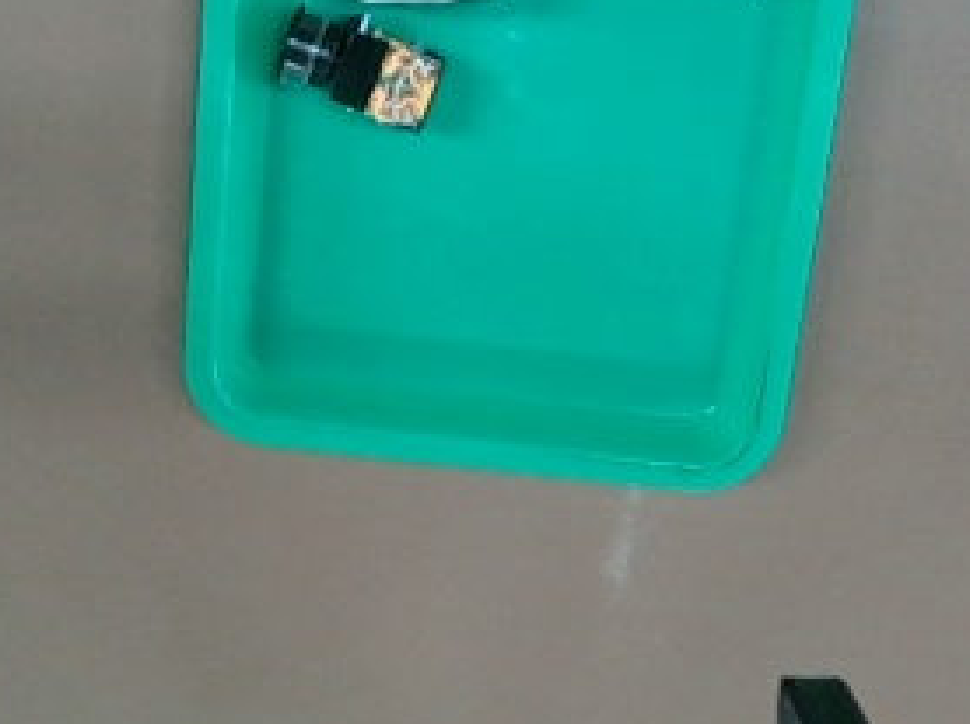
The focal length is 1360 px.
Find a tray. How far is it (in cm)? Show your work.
Pixel: (548, 285)
Edge pixels: (205, 40), (835, 109)
Apparent size = √((835 − 205)² + (109 − 40)²) = 634 px
True size ≈ 26.1 cm
Depth = focal length × true size ÷ apparent size = 1360 × 26.1 ÷ 634 = 56.0 cm
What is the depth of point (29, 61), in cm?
59.1
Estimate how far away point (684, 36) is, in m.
0.578
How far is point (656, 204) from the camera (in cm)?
59.6
